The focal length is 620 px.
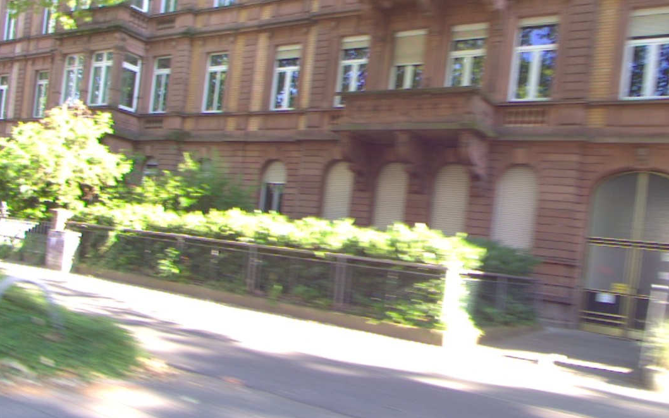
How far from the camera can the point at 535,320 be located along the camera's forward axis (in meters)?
14.0

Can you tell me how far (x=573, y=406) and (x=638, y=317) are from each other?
8682 millimetres

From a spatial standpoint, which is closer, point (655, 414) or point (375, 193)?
point (655, 414)

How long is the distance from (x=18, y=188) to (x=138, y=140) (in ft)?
20.3

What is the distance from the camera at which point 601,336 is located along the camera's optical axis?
14385mm

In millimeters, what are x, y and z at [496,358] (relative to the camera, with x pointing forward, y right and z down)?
(9808, 2643, 2329)

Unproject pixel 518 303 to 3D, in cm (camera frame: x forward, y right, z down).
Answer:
(1371, 418, 206)

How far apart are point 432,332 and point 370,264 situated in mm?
2105

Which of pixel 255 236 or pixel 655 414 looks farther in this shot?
pixel 255 236

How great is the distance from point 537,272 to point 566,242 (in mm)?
1004

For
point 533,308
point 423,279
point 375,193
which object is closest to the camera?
point 423,279

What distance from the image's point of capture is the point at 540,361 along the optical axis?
9.82 meters

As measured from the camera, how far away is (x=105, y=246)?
1626 cm

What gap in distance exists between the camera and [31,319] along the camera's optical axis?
6.42 meters

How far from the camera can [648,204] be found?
1440 cm

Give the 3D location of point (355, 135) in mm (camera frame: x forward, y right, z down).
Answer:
(18009, 632, -2000)

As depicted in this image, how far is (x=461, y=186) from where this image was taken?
17105 mm

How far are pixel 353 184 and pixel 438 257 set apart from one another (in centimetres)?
820

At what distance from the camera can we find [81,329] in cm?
652

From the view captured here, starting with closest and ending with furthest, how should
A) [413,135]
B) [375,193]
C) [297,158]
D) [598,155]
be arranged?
1. [598,155]
2. [413,135]
3. [375,193]
4. [297,158]

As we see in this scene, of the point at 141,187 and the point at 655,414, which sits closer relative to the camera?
the point at 655,414

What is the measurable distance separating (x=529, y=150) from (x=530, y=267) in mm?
3650

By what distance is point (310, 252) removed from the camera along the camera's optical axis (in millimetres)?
12266
